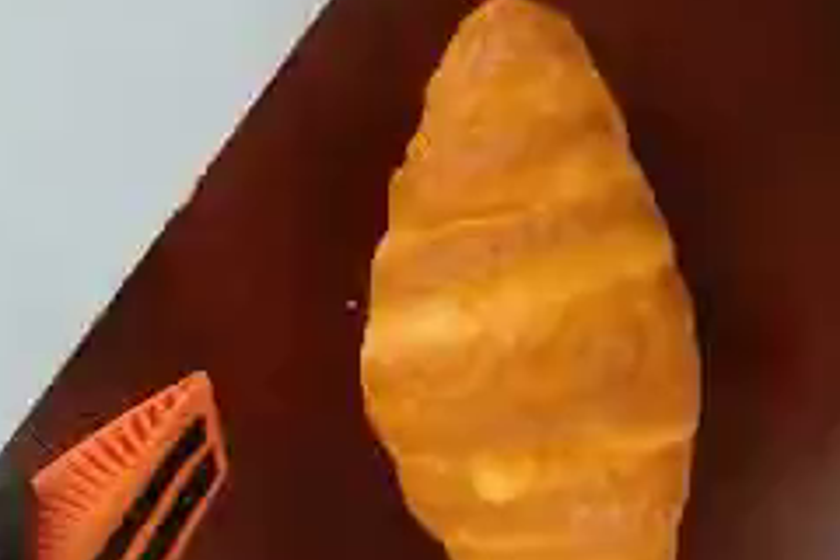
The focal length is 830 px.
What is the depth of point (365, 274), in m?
0.194
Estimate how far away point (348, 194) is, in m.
0.192
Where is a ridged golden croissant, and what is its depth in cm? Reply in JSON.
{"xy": [526, 362], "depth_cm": 15.1}
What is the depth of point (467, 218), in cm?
15.8
